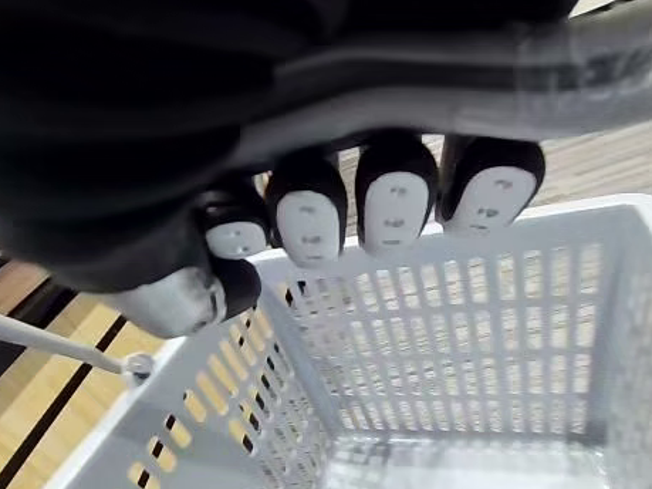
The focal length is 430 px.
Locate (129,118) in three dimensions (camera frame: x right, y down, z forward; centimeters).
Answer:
(-2.5, -1.6, 5.5)

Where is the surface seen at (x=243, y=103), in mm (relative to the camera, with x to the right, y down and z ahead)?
(-12, -21, 64)

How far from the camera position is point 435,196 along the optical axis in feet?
0.303

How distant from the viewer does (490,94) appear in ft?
0.219

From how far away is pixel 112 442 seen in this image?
0.191 m

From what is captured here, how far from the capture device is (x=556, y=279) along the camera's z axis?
0.260 metres

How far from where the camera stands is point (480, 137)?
0.079 meters

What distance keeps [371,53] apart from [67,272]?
6.0 cm

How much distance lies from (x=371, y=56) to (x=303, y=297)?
0.255 meters

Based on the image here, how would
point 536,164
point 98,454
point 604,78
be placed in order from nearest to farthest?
1. point 604,78
2. point 536,164
3. point 98,454

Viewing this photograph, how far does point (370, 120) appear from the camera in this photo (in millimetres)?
74

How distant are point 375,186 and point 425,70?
0.96 inches

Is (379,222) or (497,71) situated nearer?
(497,71)

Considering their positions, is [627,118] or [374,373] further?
[374,373]

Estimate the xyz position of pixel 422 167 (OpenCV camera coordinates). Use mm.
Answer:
(18, -14, 81)

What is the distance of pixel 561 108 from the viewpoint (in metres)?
0.066

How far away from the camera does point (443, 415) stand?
1.093 ft

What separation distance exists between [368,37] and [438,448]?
13.36 inches

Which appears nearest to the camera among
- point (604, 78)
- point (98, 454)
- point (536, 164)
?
point (604, 78)

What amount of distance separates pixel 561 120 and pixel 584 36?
0.011 meters

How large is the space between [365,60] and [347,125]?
0.012 m

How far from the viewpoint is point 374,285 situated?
0.308 metres
